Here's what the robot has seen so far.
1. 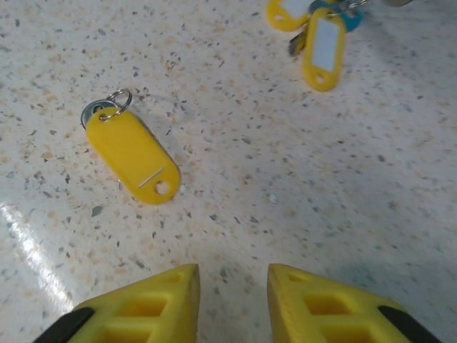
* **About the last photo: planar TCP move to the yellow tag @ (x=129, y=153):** left by 4.4 centimeters; up by 2.7 centimeters
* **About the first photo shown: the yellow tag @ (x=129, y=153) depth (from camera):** 11.9 centimeters
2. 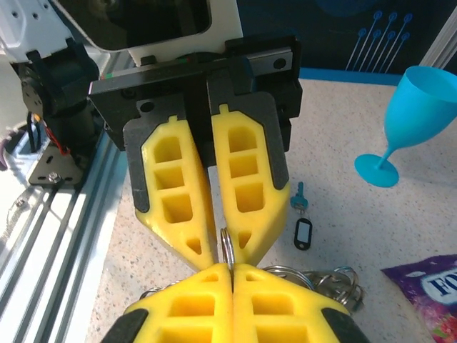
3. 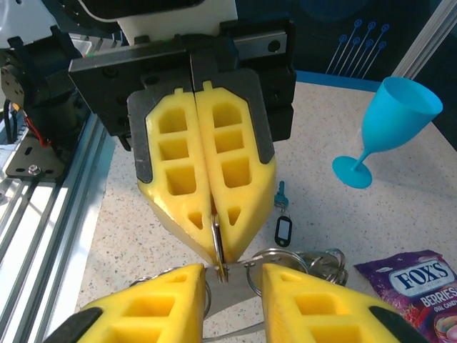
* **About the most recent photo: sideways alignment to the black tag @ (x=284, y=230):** right by 7.4 centimeters
